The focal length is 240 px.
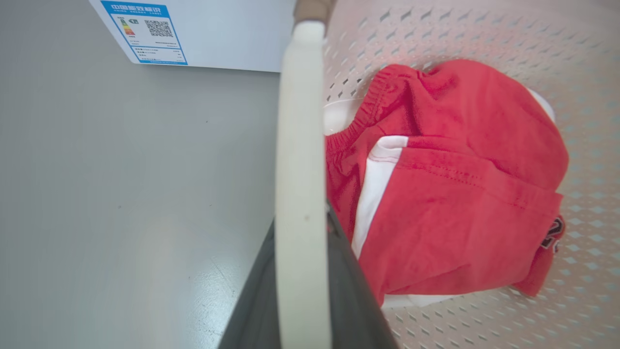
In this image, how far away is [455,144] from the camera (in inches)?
6.55

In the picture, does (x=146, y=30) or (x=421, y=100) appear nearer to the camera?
(x=421, y=100)

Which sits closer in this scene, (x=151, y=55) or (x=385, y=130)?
(x=385, y=130)

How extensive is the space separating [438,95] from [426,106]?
0.018 metres

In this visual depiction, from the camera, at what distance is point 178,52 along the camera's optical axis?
0.315 meters

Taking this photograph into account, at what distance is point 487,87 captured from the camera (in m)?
0.180

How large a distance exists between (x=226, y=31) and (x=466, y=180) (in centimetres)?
30.4

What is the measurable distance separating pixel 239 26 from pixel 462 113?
26.2 cm

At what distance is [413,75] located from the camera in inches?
6.88

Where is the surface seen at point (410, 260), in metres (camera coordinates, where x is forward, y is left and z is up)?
(0.154, -0.069, -0.062)

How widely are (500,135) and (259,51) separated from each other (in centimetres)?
29.9

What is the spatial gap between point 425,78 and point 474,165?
0.074 metres

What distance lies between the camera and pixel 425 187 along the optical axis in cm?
16.2

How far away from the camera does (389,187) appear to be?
164 mm

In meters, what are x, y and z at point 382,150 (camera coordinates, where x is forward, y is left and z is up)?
(0.166, -0.054, 0.013)

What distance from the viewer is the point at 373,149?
6.63 inches

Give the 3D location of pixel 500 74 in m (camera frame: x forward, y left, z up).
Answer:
(0.184, -0.159, 0.077)

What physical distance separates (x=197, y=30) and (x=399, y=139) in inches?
10.83

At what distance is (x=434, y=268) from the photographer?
5.98 inches

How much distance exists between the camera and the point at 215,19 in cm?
26.7
